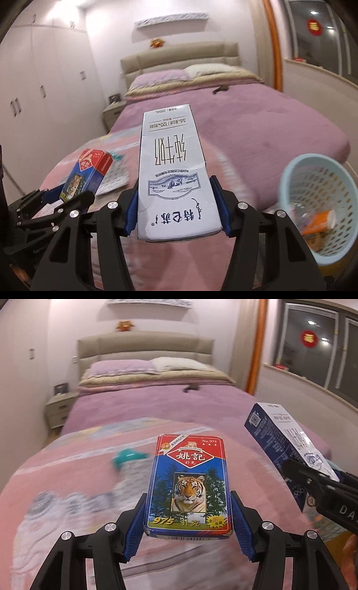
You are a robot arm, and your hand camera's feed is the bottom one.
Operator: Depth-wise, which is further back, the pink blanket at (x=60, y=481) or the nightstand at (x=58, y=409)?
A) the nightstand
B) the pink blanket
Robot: A
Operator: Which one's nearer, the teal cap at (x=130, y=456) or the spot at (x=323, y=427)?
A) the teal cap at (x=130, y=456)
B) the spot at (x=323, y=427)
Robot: A
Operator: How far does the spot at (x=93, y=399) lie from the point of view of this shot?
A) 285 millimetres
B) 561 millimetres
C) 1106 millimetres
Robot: C
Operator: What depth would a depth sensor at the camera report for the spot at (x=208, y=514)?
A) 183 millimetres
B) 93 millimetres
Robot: B
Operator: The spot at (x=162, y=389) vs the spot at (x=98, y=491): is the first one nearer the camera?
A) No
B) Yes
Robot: A
